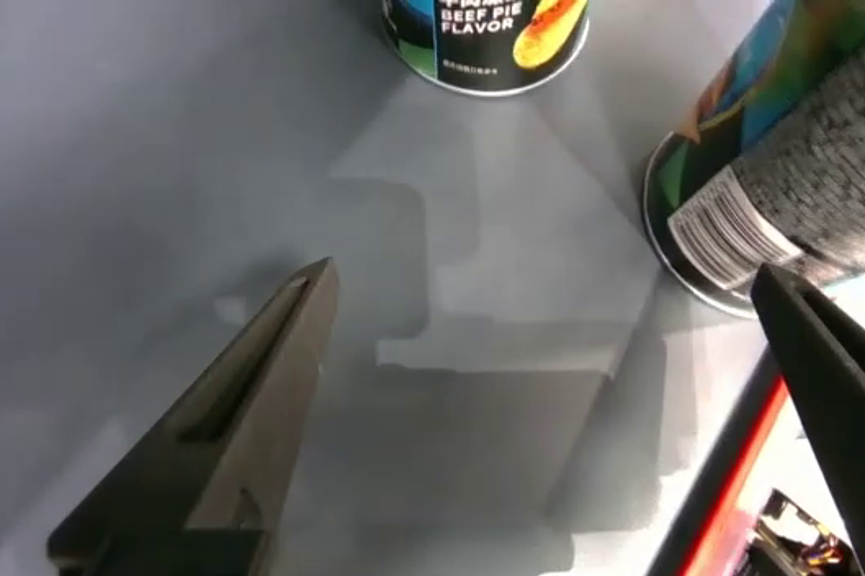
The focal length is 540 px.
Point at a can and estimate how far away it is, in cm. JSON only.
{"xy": [489, 48], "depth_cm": 15.1}
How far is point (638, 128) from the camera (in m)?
0.177
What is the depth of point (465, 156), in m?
0.169
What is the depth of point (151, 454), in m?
0.072
